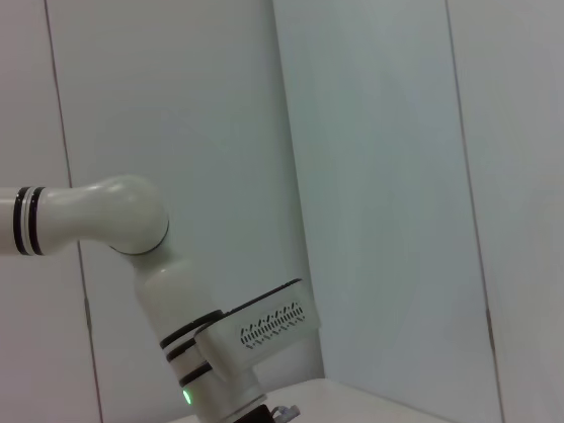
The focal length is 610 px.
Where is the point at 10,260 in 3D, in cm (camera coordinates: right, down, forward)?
(-38.5, 7.0, 89.1)

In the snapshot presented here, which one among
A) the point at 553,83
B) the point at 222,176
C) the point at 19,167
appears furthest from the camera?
the point at 222,176

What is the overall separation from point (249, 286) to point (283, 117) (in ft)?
1.00

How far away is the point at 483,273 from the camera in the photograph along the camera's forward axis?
729 mm

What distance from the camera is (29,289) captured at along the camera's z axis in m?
0.90

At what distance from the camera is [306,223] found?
1.10 meters

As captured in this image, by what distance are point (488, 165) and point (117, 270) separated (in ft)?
1.88

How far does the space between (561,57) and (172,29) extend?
24.29 inches

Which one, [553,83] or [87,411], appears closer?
[553,83]

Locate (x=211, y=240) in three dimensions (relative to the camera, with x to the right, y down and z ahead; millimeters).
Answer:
(-119, 48, 1030)

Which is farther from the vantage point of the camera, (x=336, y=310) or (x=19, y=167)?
(x=336, y=310)

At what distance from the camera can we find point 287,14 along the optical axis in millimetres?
1047

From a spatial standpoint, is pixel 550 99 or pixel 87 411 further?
pixel 87 411

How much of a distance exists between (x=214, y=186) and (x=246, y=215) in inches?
3.03

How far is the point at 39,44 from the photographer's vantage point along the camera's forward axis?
899 millimetres

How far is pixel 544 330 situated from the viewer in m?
0.65

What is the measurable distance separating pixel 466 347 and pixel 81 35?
70.1 centimetres

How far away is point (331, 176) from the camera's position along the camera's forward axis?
3.278 ft

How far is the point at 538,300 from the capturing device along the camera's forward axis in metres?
0.66

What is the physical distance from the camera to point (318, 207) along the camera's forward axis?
3.444ft

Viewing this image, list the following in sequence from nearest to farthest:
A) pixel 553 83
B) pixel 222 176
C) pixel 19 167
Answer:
pixel 553 83
pixel 19 167
pixel 222 176

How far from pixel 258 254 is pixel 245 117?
239mm

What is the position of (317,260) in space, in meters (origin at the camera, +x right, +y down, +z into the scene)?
(0.063, 0.087, 1.079)
